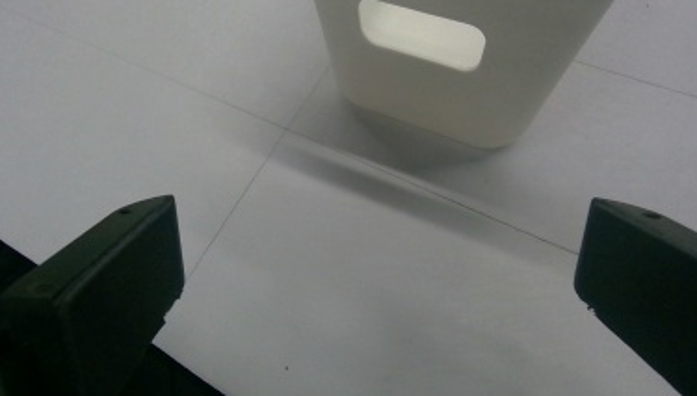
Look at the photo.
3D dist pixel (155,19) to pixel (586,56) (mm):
237
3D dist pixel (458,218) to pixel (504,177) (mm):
29
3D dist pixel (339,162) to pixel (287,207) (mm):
32
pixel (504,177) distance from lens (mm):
179
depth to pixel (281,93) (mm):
205
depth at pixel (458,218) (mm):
173
